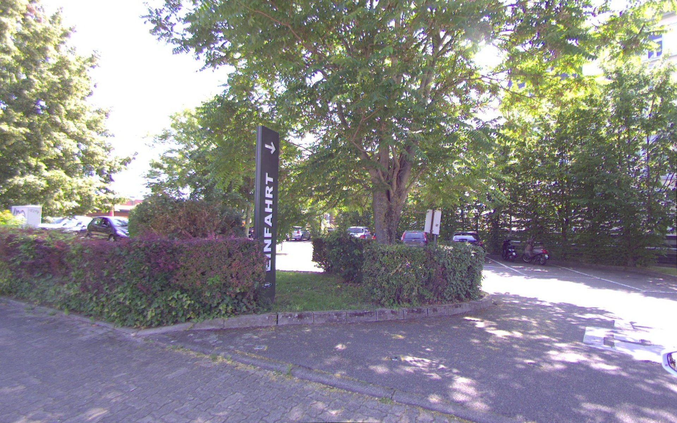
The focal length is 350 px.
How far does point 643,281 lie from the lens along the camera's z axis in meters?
11.4

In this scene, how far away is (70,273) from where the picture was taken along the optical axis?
16.0 ft

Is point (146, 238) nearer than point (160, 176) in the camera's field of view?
Yes

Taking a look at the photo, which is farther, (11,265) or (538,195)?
(538,195)

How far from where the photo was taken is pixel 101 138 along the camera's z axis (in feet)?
50.0

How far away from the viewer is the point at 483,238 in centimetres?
2114

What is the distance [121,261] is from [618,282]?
44.2 ft

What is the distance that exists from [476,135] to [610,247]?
14.0 metres

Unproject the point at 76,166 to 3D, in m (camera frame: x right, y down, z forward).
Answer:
(-12.15, -2.12, 15.94)

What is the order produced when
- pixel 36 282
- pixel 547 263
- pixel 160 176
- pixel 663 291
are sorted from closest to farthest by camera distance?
pixel 36 282 < pixel 663 291 < pixel 547 263 < pixel 160 176

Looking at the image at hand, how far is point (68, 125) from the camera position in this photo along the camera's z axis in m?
13.0

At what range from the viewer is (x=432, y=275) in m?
5.98

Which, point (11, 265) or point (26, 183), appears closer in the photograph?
point (11, 265)

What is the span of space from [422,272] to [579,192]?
1345cm

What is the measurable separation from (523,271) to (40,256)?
14.1 m

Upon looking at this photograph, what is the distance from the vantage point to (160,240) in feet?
14.5

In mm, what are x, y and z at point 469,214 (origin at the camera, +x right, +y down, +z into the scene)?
(8528, 56, 23089)

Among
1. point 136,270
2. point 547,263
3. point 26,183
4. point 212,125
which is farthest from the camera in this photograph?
point 547,263

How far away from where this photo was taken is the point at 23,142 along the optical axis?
37.8 ft

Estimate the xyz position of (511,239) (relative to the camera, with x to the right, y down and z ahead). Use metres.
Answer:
(9.61, 1.35, 19.56)

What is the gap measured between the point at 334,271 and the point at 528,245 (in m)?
13.3

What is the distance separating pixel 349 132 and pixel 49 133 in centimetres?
1450

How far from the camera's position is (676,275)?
39.3ft
